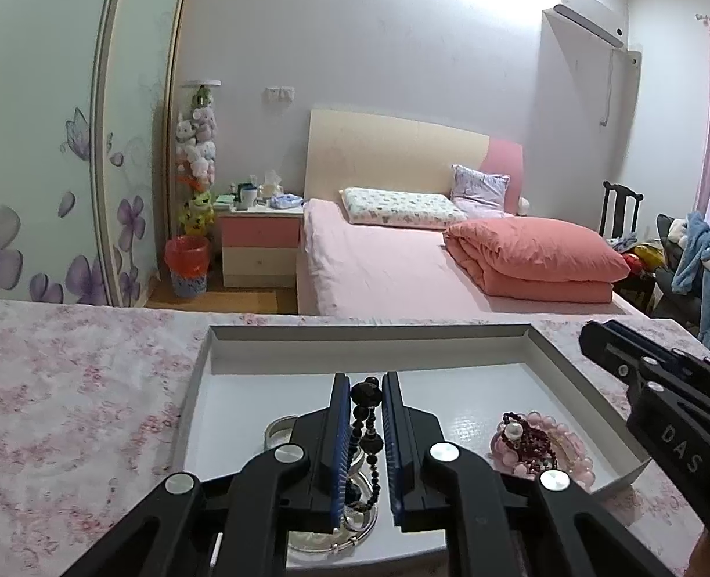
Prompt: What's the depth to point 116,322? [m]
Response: 0.33 m from the camera.

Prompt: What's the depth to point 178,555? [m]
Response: 0.04 m from the camera.

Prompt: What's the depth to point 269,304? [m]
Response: 1.89 m from the camera.

